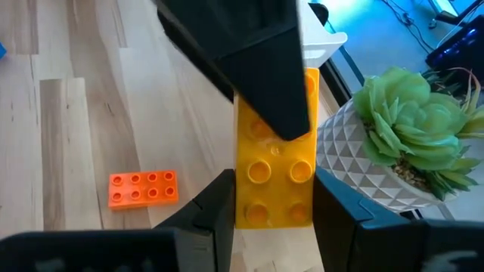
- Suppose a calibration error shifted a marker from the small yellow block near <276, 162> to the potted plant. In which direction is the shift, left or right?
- Right.
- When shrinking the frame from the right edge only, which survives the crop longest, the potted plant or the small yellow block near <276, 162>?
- The small yellow block.
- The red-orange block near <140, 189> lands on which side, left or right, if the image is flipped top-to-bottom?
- Left.
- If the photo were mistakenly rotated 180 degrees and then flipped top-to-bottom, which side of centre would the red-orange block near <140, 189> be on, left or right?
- Right.
